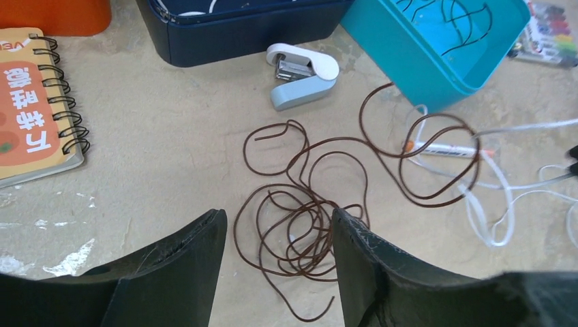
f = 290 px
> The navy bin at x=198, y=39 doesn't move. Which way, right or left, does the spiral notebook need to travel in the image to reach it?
right
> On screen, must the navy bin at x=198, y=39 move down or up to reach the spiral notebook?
down
